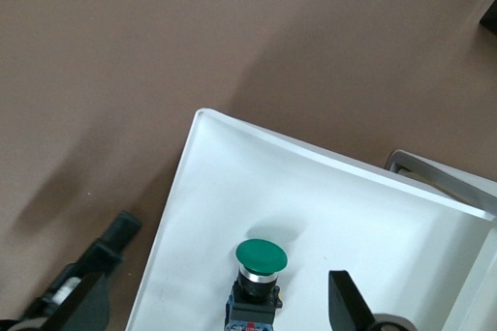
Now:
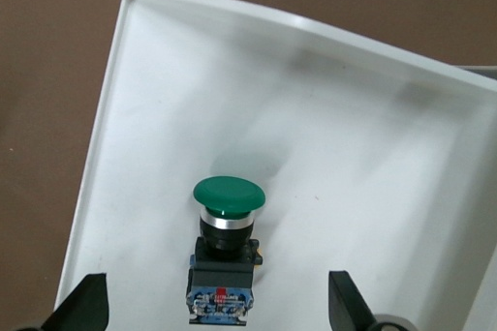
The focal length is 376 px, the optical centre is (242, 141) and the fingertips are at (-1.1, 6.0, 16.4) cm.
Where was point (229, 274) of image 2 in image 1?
[257, 313]
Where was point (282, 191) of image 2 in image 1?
[299, 251]
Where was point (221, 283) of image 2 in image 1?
[251, 319]
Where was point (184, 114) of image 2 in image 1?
[232, 193]
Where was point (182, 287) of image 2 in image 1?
[220, 317]
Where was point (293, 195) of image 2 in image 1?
[307, 255]
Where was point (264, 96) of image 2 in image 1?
[291, 184]
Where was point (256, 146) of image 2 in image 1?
[282, 219]
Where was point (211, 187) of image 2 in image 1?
[249, 250]
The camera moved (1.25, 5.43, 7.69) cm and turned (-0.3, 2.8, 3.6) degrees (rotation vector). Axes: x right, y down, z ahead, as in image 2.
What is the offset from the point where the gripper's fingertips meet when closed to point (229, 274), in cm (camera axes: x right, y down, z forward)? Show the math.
In image 1: (257, 313)
Lens distortion: small
With the camera's turn undone = (257, 313) rotated by (0.3, -2.8, -3.6) degrees = (249, 310)
Parallax in y = 310 - 274 = 36 px
Pixels from centre = 310 - 141 = 169 px
Depth = (focal length · move down - pixels from centre · move ahead) / parallax = (376 · 5.43 - 169 · 7.69) / 36 = (2041.68 - 1299.61) / 36 = 742.07 / 36 = 20.6 cm
Right of the camera = (x - centre x) · depth / focal length = (229 - 242) · 20.6 / 376 = -0.7 cm
Down from the camera = (y - centre y) · depth / focal length = (274 - 141) · 20.6 / 376 = 7.3 cm
Offset = (right, down, depth) - fingertips = (-0.7, 7.3, 20.6) - (-1.1, 6.0, 16.4) = (0.4, 1.3, 4.2) cm
Would closing now pinch that exact spot? no
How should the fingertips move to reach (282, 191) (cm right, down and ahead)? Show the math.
In image 1: (299, 251)
Lens distortion: small
With the camera's turn undone = (299, 251) rotated by (0.3, -2.8, -3.6) degrees = (287, 245)
Parallax in y = 245 - 191 = 54 px
Pixels from centre = 245 - 141 = 104 px
Depth = (focal length · move down - pixels from centre · move ahead) / parallax = (376 · 5.43 - 104 · 7.69) / 54 = (2041.68 - 799.76) / 54 = 1241.92 / 54 = 23.0 cm
Right of the camera = (x - centre x) · depth / focal length = (282 - 242) · 23.0 / 376 = 2.4 cm
Down from the camera = (y - centre y) · depth / focal length = (191 - 141) · 23.0 / 376 = 3.1 cm
Offset = (right, down, depth) - fingertips = (2.4, 3.1, 23.0) - (-1.1, 6.0, 16.4) = (3.5, -2.9, 6.6) cm
Would closing now pinch that exact spot? no
